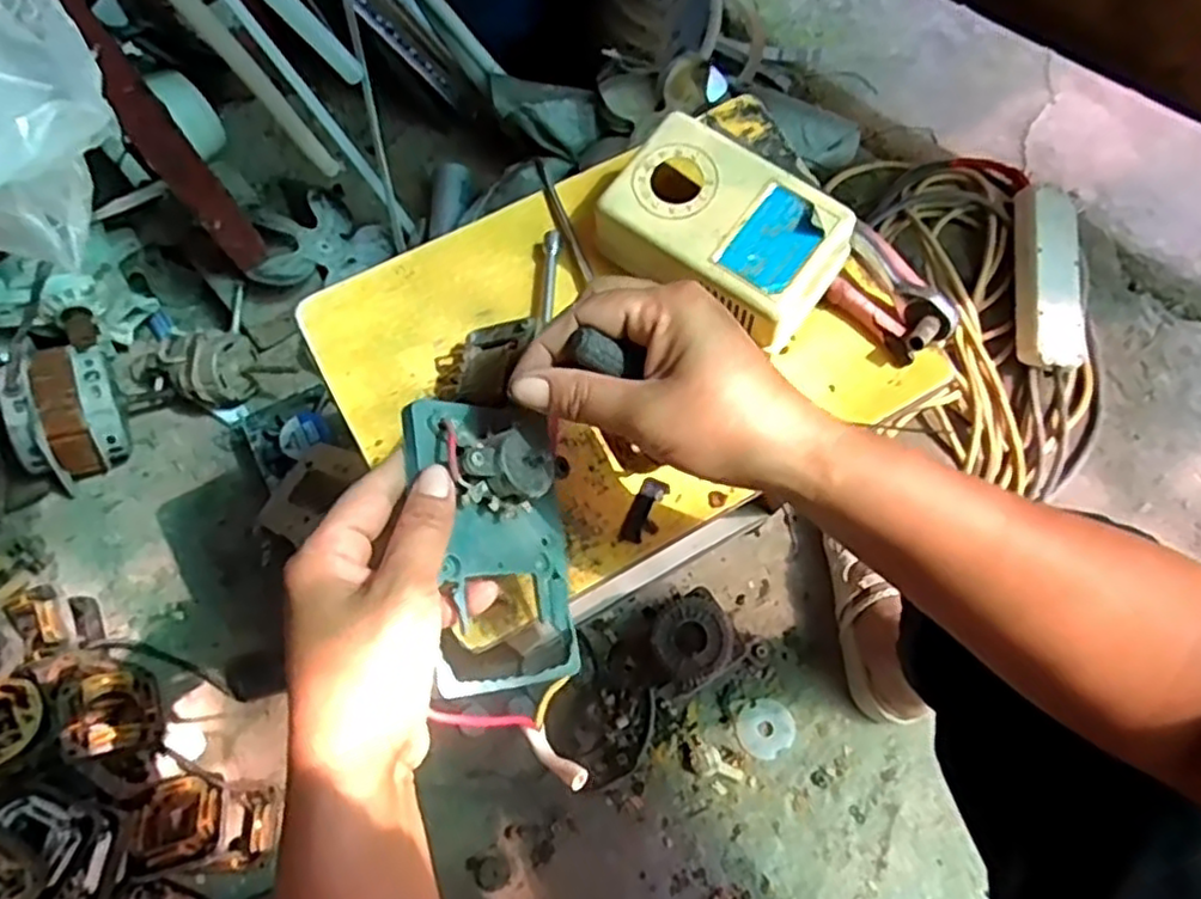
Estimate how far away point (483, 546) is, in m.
0.337
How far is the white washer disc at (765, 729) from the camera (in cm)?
81.9
